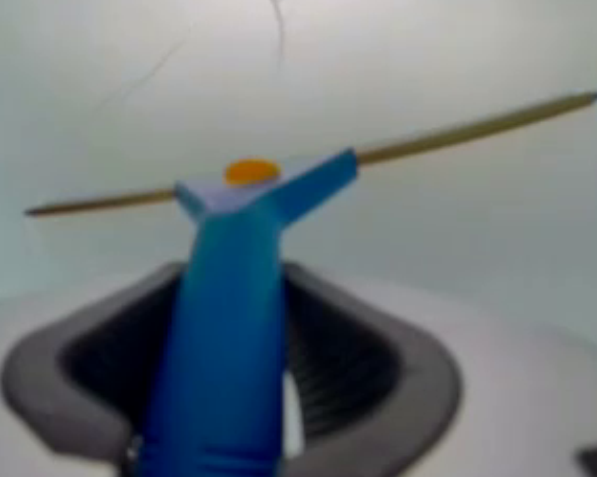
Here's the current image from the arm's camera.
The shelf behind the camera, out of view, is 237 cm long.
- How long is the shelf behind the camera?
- 237 cm
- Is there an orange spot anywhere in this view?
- Yes, there is an orange oval spot near the middle.
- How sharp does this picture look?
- Soft and rather blurry
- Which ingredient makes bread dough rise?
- Yeast
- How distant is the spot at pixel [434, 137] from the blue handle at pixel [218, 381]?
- 302 mm
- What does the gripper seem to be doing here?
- It seems to be holding a tool over a pale surface.
